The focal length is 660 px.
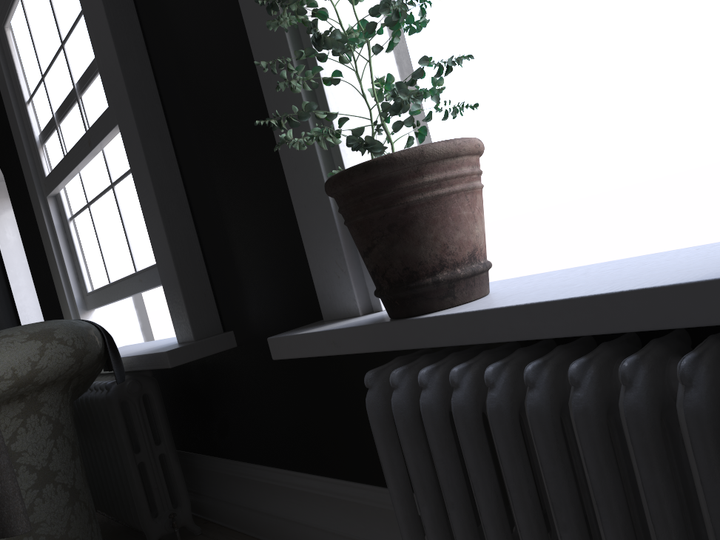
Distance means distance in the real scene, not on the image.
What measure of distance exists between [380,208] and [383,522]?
3.98 feet

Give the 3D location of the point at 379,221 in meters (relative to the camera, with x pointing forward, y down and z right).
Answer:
(1.39, -0.10, 0.04)

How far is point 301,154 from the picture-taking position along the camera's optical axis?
1.84 metres

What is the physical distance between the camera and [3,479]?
1801 mm

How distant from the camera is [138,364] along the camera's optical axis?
2762 millimetres

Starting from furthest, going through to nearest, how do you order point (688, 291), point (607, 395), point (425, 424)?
point (425, 424)
point (607, 395)
point (688, 291)

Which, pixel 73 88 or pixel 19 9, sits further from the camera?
pixel 19 9

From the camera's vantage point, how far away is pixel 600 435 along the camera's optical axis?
102 cm

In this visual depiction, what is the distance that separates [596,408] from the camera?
102cm

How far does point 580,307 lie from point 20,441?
71.6 inches

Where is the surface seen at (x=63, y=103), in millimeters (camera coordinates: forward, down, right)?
(3408, -865, -1539)

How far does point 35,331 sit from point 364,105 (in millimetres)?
1227

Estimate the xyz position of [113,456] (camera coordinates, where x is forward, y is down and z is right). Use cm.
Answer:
(305, 87, -115)

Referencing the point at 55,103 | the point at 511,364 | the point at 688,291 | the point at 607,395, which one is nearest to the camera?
the point at 688,291

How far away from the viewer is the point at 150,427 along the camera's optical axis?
10.4 feet

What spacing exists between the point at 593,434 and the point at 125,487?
100 inches

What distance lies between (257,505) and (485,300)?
1.87m

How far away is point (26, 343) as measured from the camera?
6.45 feet

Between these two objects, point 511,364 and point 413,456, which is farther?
point 413,456

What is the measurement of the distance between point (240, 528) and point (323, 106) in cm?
206

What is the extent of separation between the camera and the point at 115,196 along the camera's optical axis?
3.26 meters

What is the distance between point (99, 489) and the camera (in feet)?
11.1

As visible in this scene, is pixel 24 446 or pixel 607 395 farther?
pixel 24 446
